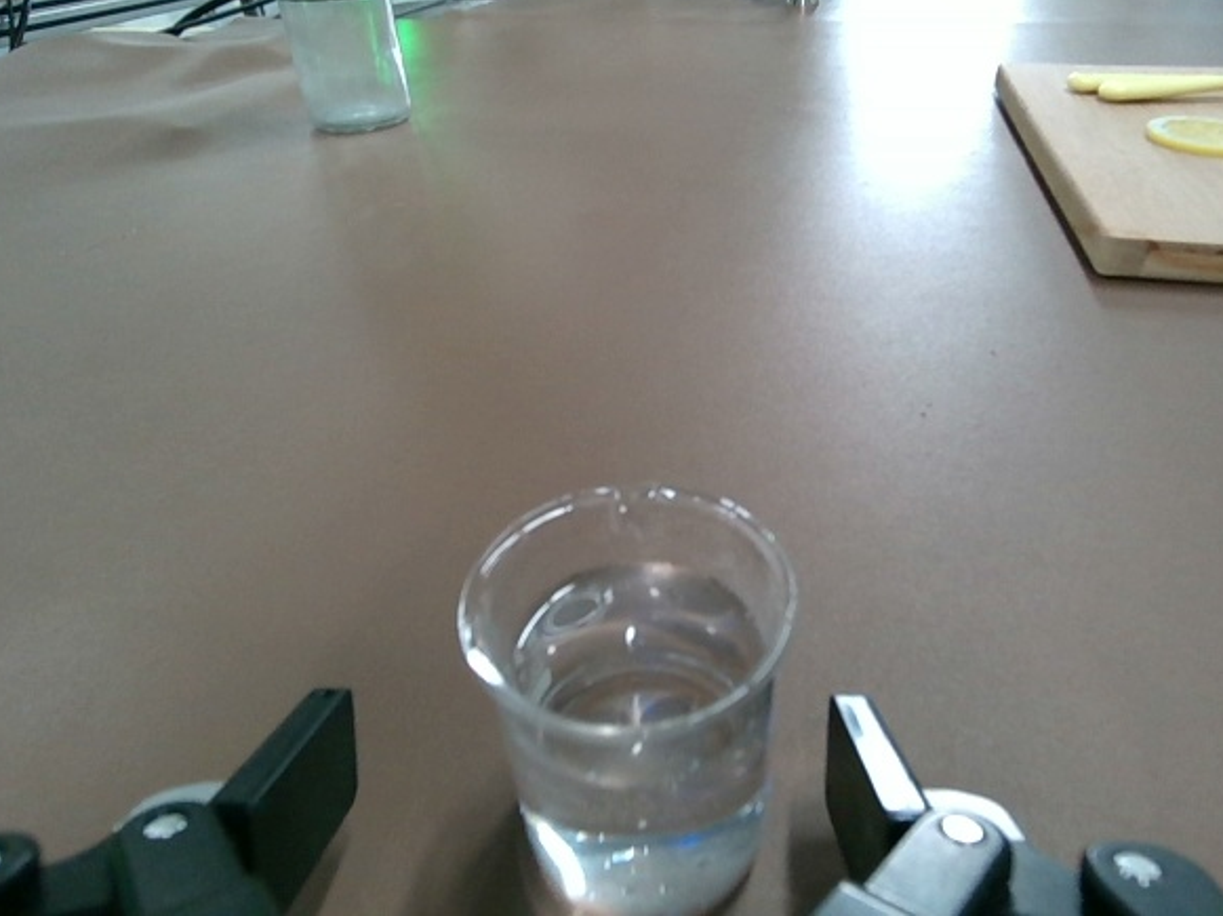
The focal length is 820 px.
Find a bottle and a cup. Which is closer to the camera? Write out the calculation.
Bottle: at (335, 5), depth ≈ 51.5 cm
Cup: at (630, 611), depth ≈ 16.7 cm
Compare the depths: 16.7 < 51.5
Closer to the camera: cup
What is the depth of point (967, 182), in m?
0.429
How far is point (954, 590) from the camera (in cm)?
19.3
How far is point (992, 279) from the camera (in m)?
0.332
